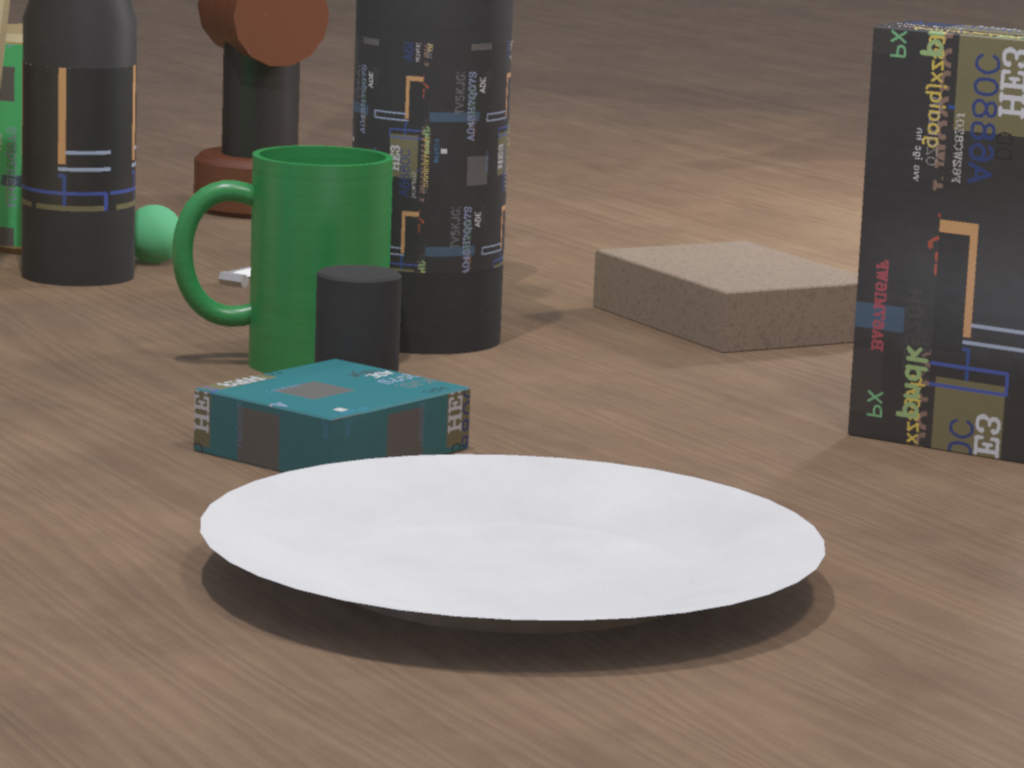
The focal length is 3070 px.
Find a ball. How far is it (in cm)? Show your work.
Position in the image: (154, 233)
Edge pixels: (155, 262), (156, 205)
Span in pixels = sqrt((156 - 155)**2 + (262 - 205)**2) = 57 px
Physical span ~ 3.1 cm
Distance from the camera = focal length * physical span / span in pixels = 3070 * 3.1 / 57 = 167.0 cm
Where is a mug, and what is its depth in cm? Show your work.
Position in the image: (292, 241)
Edge pixels: (172, 255), (389, 262)
Span in pixels = sqrt((389 - 172)**2 + (262 - 255)**2) = 217 px
Physical span ~ 10.1 cm
Distance from the camera = focal length * physical span / span in pixels = 3070 * 10.1 / 217 = 142.9 cm
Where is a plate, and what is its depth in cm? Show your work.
Position in the image: (512, 540)
Edge pixels: (208, 544), (823, 544)
Span in pixels = 823 - 208 = 615 px
Physical span ~ 21.9 cm
Distance from the camera = focal length * physical span / span in pixels = 3070 * 21.9 / 615 = 109.3 cm
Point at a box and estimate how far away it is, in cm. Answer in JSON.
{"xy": [728, 295], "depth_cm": 150.6}
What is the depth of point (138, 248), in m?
1.678
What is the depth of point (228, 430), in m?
1.259
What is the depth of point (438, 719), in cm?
94.9
